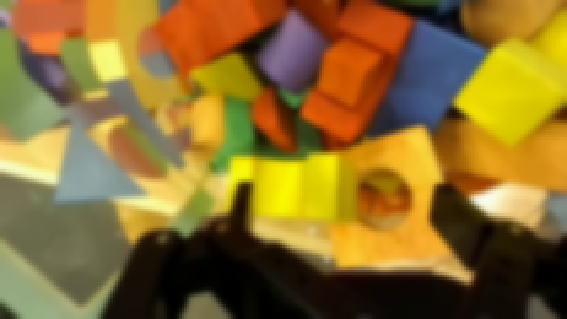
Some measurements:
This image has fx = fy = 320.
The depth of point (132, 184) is 0.16 meters.
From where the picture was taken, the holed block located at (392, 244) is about 0.19 meters away.
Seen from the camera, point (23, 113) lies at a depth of 0.14 meters.
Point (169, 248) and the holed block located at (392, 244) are 0.14 meters apart.
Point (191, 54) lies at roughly 0.21 meters from the camera.
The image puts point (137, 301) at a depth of 0.08 meters.
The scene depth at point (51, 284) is 0.13 meters.
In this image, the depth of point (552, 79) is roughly 0.14 meters.
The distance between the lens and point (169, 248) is 0.10 meters.
